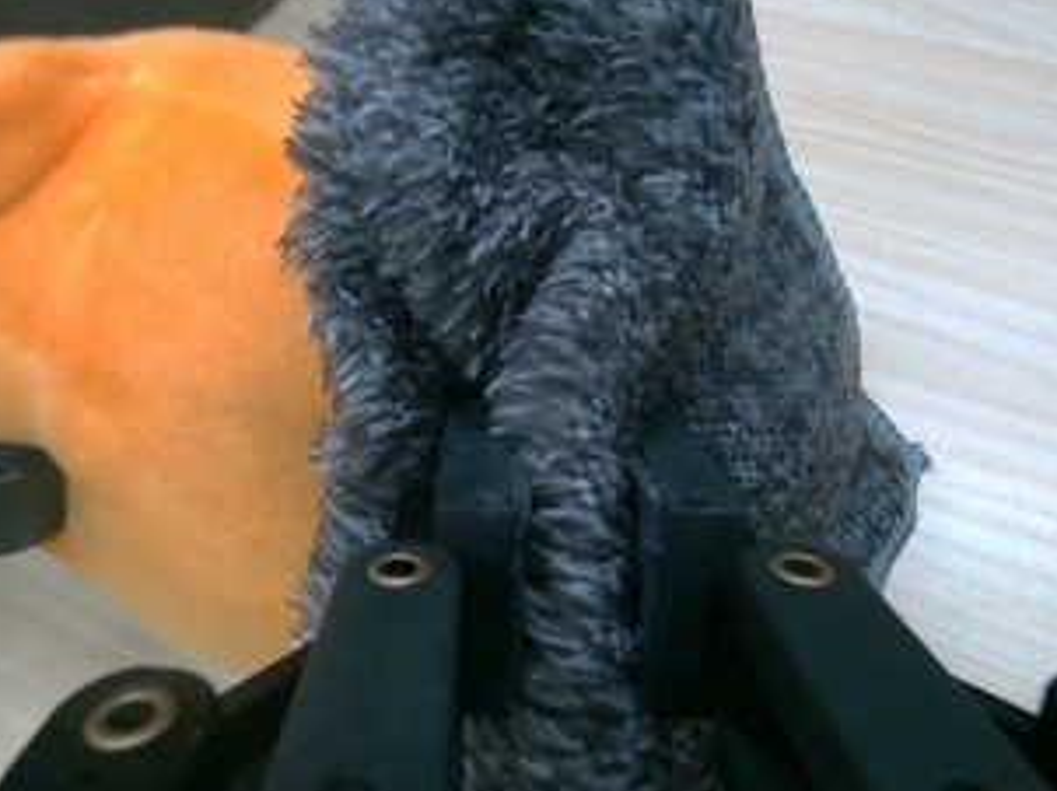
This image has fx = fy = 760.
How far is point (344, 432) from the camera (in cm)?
8.7
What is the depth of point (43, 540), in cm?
13.5
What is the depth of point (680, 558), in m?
0.073
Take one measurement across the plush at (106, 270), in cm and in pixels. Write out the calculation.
Physical size ≈ 9.8 cm
Endpoints: (91, 40), (129, 610)
Size in the image = √((129 - 91)² + (610 - 40)²) = 571 px
